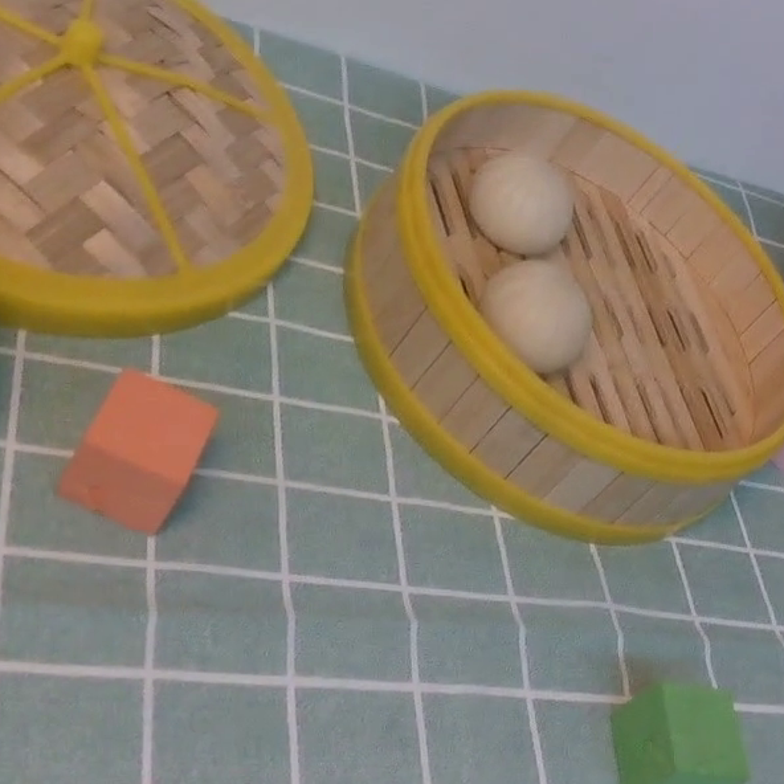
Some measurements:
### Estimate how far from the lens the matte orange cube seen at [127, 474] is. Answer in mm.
Its depth is about 390mm.

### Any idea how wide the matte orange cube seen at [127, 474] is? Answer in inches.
It measures about 1.4in.

